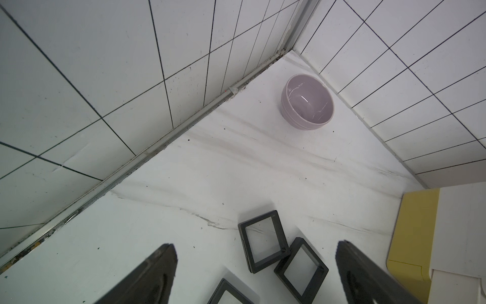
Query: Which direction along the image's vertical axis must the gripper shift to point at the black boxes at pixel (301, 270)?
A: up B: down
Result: B: down
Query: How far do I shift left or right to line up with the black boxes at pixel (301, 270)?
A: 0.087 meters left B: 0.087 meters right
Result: B: 0.087 meters right
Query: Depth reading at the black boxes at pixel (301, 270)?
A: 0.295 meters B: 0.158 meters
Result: A: 0.295 meters
